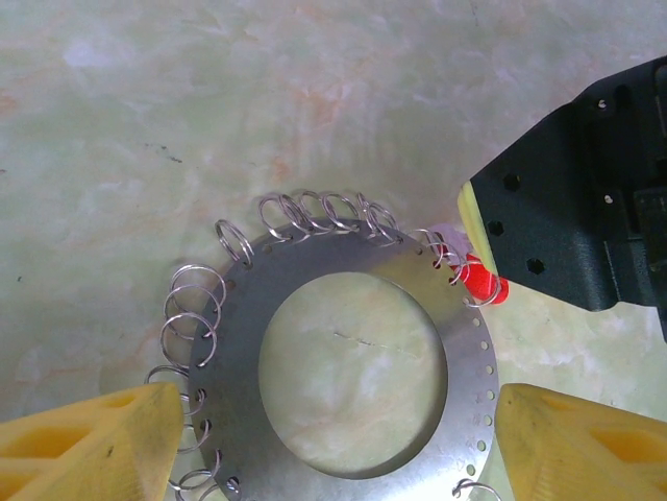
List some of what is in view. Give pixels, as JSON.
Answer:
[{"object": "keyring", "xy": [459, 401]}]

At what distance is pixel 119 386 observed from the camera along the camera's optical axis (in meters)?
0.153

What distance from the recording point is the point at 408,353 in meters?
0.193

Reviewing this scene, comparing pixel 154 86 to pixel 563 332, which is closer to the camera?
pixel 154 86

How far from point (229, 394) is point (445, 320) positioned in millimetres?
108

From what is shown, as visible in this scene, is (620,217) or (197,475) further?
(197,475)

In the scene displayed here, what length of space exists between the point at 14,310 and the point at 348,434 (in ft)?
0.454

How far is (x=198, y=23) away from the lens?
223mm

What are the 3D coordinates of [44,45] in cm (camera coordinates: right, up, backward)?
(-13.6, 9.6, -19.1)

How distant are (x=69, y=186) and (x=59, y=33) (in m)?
0.083

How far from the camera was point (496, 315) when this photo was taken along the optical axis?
0.216 metres

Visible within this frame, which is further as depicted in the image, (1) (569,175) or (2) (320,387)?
(2) (320,387)

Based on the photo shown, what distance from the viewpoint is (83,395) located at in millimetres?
148

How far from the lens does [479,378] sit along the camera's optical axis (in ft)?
0.652

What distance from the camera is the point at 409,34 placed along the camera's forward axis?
0.273m

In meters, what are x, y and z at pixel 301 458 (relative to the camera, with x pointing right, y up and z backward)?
(-0.013, -0.084, -0.163)

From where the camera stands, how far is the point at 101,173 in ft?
0.585

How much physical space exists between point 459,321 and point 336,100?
13.9 centimetres
